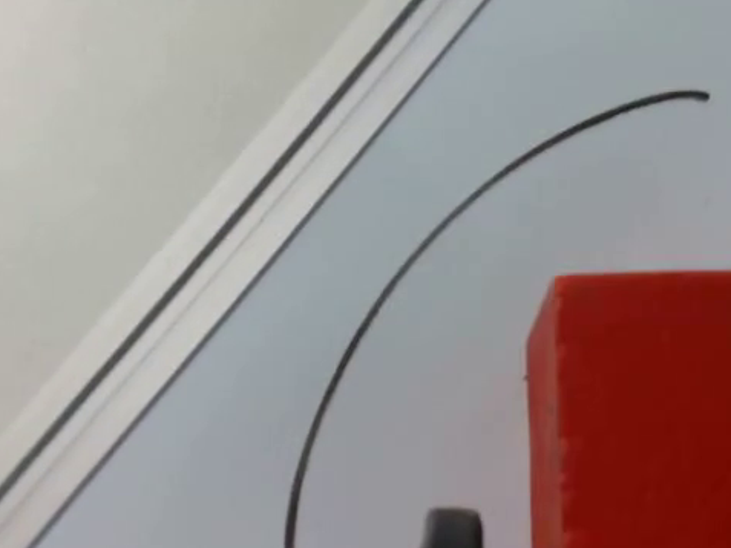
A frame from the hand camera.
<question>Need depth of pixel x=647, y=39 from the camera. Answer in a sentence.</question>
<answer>Seen from the camera, pixel x=647, y=39 lies at a depth of 17.8 cm.</answer>
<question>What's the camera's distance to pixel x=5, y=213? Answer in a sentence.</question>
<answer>The z-distance from the camera to pixel x=5, y=213 is 18.5 cm.</answer>
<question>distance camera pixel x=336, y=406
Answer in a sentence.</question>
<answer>In this image, the depth of pixel x=336, y=406 is roughly 16.6 cm.</answer>
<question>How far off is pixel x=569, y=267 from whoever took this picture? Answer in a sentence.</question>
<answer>The picture puts pixel x=569, y=267 at a depth of 16.9 cm.</answer>
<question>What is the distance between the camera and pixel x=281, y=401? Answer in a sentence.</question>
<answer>By my estimate, pixel x=281, y=401 is 16.7 cm from the camera.</answer>
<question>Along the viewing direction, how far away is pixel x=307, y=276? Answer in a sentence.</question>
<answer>The camera is separated from pixel x=307, y=276 by 17.3 cm.</answer>
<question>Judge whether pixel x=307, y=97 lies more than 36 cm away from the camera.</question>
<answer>no</answer>
